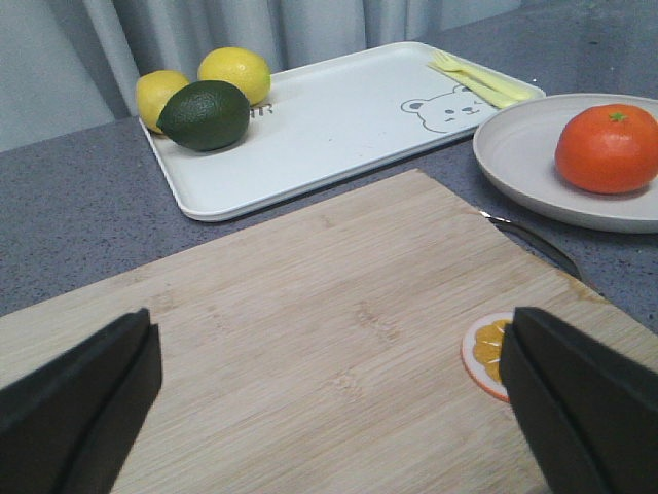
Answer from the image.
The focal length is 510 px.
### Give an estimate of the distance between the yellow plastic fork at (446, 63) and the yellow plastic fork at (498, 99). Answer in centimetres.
11.1 cm

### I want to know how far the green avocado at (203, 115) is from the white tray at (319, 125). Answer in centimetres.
12.2 cm

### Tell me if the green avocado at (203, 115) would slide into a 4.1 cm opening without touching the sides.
no

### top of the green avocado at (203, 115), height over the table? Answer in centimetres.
6.3 cm

